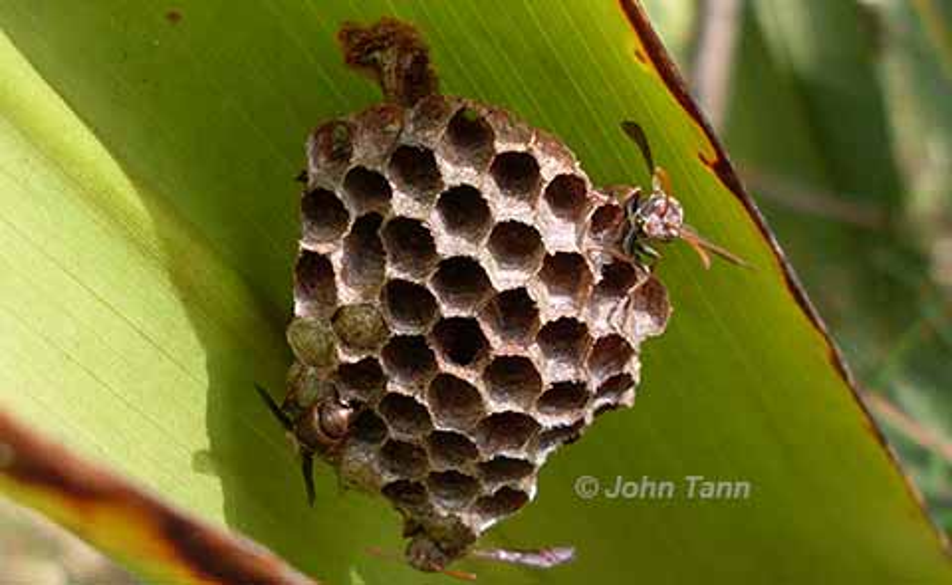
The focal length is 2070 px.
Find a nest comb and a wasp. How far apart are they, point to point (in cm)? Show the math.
Nest comb: pixel (457, 304), depth ≈ 20.4 cm
Wasp: pixel (657, 215), depth ≈ 20.9 cm
Offset across the image ≈ 2.2 cm
Depth offset = 20.9 − 20.4 = 0.5 cm
Total distance = √(offset across the image² + depth offset²) = √(2.2² + 0.5²) = 2.3 cm
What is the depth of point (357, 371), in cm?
20.6
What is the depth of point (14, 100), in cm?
19.3
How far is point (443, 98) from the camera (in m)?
0.201
